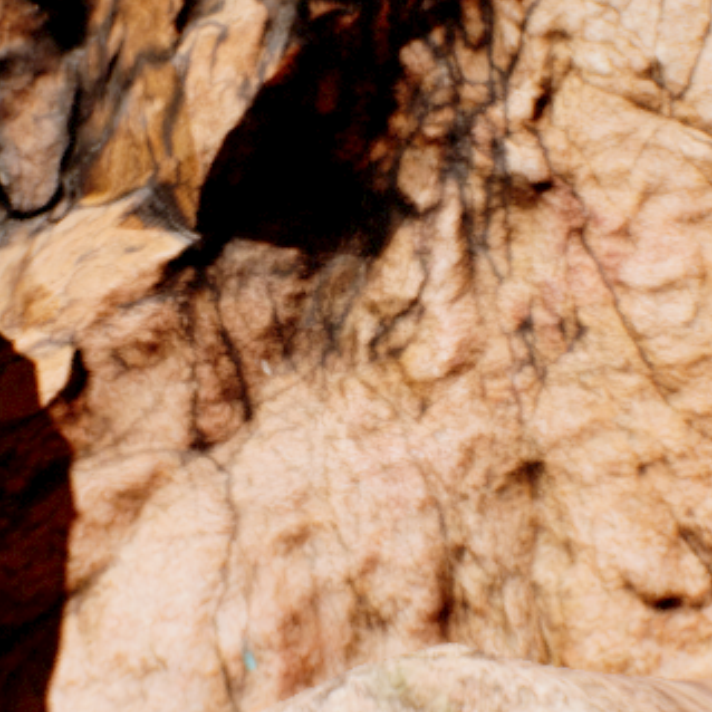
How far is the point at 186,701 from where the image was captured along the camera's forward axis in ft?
21.2

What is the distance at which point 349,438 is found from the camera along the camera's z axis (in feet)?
30.7

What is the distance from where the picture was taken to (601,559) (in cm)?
890

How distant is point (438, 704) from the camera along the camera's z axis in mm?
5389

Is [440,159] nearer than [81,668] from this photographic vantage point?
No

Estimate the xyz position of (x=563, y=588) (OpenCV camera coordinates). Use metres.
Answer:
(2.49, 2.79, 8.85)

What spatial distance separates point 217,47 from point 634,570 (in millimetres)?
9031

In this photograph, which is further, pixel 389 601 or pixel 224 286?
pixel 224 286

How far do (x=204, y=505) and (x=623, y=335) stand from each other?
6.23 meters

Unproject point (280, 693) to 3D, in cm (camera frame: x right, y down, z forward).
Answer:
(-75, 324, 700)

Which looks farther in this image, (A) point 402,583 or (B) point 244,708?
(A) point 402,583

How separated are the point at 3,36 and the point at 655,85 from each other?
11131 mm

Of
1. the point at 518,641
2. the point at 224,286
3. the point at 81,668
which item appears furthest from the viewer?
the point at 224,286

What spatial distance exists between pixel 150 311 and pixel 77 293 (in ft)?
3.21

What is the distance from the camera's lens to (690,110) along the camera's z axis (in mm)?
11949

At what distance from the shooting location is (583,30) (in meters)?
12.0

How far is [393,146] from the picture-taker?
10912 millimetres

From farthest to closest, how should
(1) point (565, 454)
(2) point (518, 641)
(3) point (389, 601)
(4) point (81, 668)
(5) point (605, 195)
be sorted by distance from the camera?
(5) point (605, 195) → (1) point (565, 454) → (2) point (518, 641) → (3) point (389, 601) → (4) point (81, 668)

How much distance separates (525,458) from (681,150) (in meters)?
6.00

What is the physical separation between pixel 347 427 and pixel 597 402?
339 centimetres

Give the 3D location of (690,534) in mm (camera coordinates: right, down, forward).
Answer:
(4141, 2202, 9120)

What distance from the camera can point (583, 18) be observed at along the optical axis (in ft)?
39.4

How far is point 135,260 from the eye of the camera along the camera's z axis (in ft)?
32.2
